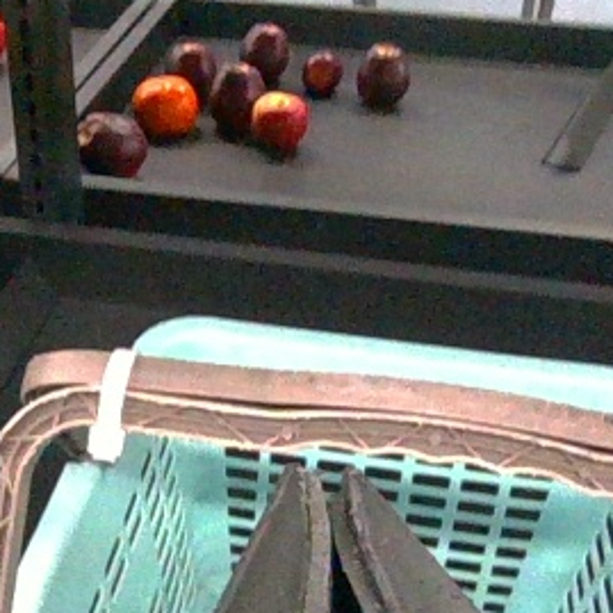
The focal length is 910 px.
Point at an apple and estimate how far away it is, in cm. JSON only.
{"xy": [281, 115], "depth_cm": 116.2}
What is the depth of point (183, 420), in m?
0.29
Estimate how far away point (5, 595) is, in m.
0.30
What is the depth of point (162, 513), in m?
0.51
